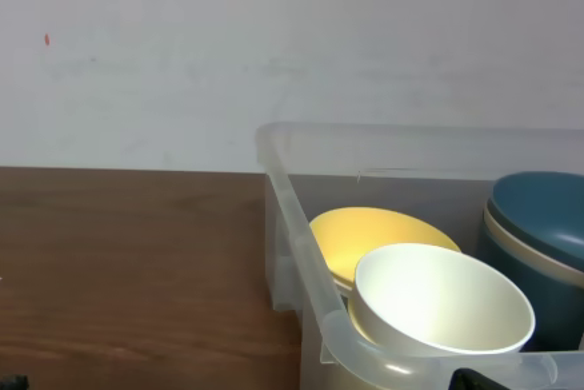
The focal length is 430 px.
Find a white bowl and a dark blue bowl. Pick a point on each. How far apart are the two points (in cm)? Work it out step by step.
White bowl: pixel (438, 305), depth ~ 21.4 cm
Dark blue bowl: pixel (575, 215), depth ~ 38.7 cm
Offset across the image ~ 21.6 cm
Depth offset = 38.7 - 21.4 = 17.3 cm
Total distance = sqrt(offset across the image**2 + depth offset**2) = sqrt(21.6**2 + 17.3**2) = 27.7 cm
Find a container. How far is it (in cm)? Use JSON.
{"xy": [418, 171], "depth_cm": 39.8}
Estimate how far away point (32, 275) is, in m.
0.399
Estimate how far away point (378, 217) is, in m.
0.377
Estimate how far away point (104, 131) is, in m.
0.574
